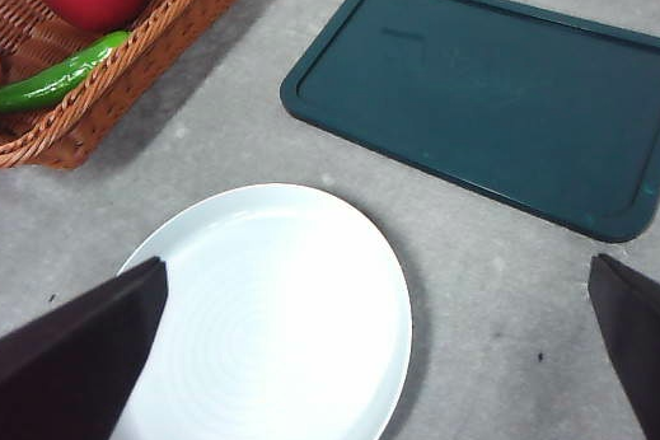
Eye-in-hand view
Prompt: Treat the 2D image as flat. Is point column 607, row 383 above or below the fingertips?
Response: below

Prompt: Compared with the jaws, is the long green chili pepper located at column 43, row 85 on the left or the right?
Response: left

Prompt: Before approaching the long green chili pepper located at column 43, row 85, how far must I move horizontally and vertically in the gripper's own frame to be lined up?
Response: left by 0.243 m; down by 0.045 m

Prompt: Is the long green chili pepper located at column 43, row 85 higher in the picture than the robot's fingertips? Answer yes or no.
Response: yes

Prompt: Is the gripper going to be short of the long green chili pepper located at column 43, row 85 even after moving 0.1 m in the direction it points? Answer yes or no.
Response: yes

